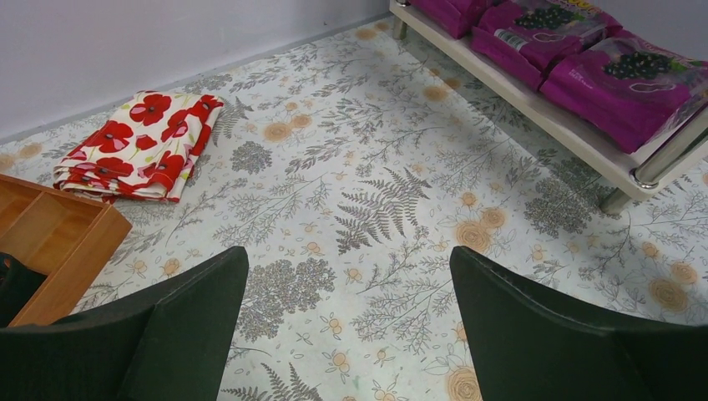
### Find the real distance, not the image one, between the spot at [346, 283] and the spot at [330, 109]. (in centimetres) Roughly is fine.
~29 centimetres.

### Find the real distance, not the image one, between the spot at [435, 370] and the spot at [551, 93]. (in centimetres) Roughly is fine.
~35 centimetres.

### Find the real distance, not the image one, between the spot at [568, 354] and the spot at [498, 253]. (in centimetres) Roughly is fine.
~38 centimetres.

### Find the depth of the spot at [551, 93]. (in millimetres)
~440 millimetres.

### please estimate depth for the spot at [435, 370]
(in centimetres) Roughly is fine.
~36 centimetres.

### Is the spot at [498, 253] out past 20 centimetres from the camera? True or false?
True.

